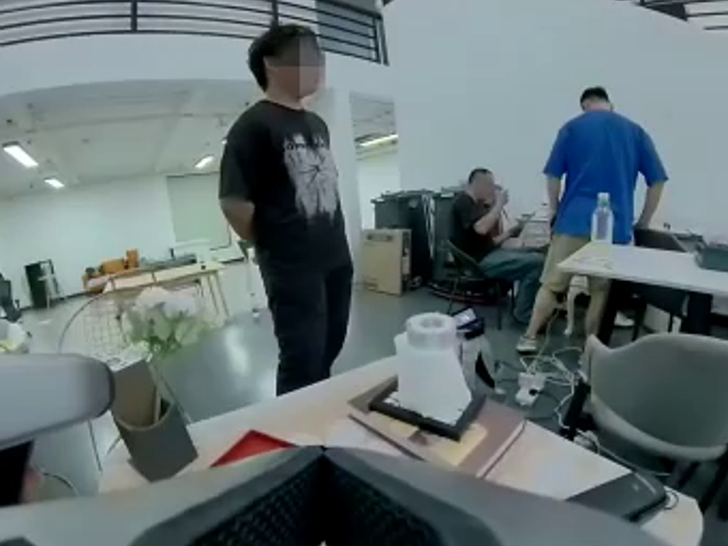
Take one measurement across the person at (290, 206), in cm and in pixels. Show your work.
Real size ≈ 38.9 cm
Endpoints: (225, 216), (340, 200)
Size in pixels = sqrt((340 - 225)^2 + (216 - 200)^2) = 116 px
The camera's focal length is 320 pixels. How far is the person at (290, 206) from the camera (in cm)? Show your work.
Depth = focal length * real size / size in pixels = 320 * 38.9 / 116 = 107.3 cm
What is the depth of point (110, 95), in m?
2.384
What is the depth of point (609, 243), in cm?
103.8
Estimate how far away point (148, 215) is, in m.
4.907
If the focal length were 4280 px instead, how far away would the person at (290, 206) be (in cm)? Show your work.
Depth = focal length * real size / size in pixels = 4280 * 38.9 / 116 = 1435.3 cm
